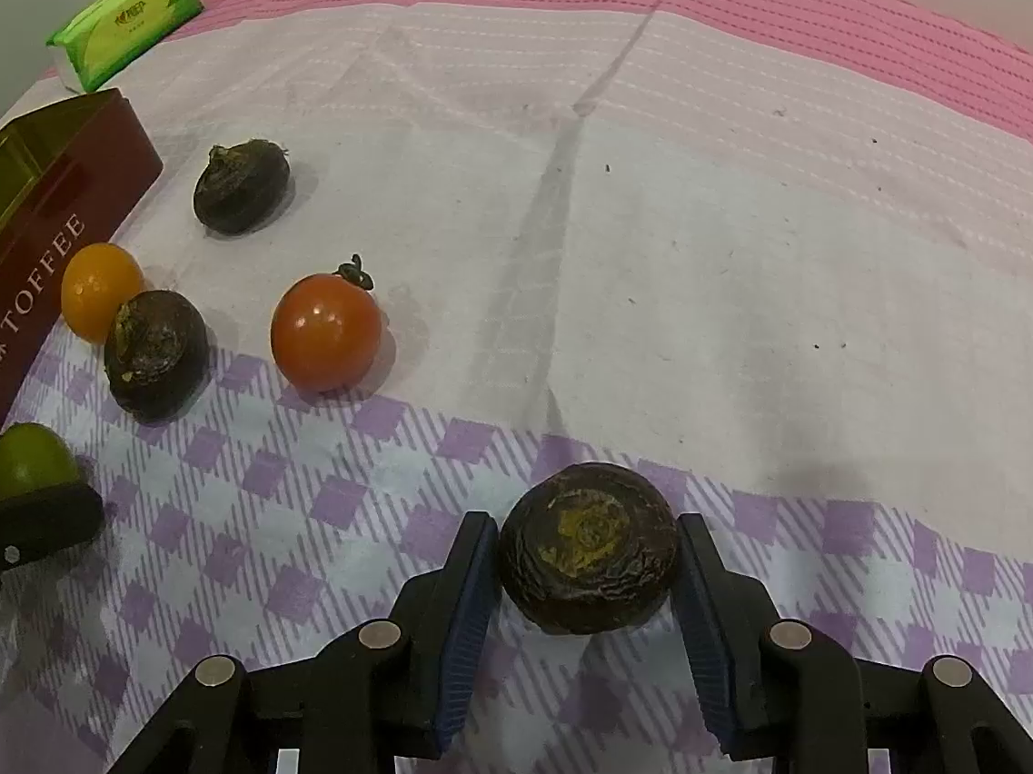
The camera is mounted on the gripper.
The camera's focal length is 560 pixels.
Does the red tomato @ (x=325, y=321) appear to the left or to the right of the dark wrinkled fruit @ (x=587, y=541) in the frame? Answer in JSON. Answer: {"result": "left"}
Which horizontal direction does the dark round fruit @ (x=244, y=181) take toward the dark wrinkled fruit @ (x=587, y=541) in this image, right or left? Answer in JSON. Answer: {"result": "right"}
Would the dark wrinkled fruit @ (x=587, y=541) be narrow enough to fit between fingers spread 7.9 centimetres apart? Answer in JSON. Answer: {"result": true}
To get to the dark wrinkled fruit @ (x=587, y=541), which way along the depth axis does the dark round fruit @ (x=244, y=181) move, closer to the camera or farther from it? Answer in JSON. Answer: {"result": "closer"}
